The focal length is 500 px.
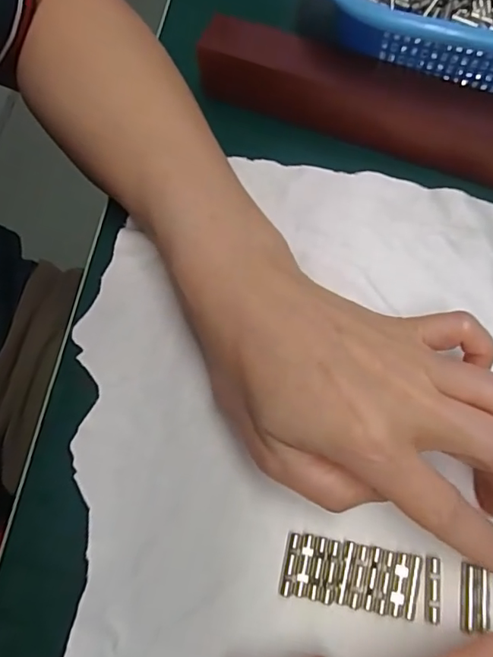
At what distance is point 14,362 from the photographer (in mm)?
424

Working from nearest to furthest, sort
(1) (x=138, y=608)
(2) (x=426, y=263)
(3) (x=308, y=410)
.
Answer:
1. (3) (x=308, y=410)
2. (1) (x=138, y=608)
3. (2) (x=426, y=263)

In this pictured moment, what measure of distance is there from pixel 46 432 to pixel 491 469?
0.566 feet

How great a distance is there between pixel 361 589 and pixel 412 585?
0.061 feet

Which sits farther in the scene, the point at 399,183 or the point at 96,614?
the point at 399,183

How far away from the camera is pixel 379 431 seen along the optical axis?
172 millimetres

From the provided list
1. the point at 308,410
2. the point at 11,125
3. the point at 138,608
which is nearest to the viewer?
the point at 308,410

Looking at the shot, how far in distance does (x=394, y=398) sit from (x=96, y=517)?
12.3 centimetres

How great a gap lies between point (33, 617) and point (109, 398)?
7.7cm

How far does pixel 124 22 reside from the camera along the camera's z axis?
0.788ft

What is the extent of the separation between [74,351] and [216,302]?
8.0 cm

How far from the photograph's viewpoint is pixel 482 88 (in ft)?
0.73

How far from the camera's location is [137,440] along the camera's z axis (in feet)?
0.73

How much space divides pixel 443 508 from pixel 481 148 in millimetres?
166

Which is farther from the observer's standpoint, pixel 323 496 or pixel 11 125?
pixel 11 125

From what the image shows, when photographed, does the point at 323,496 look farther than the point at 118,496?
No

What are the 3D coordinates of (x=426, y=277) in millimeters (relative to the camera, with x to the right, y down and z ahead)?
(87, -26, 234)

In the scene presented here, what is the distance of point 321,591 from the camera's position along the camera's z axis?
201 millimetres

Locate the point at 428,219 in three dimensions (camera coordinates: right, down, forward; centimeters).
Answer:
(9.2, -5.6, 24.1)

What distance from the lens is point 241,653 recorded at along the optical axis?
0.20 metres

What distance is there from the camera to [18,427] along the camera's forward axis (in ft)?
1.46

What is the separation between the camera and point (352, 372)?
0.18 m

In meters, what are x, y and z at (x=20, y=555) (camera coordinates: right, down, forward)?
(-0.082, 0.080, 0.217)
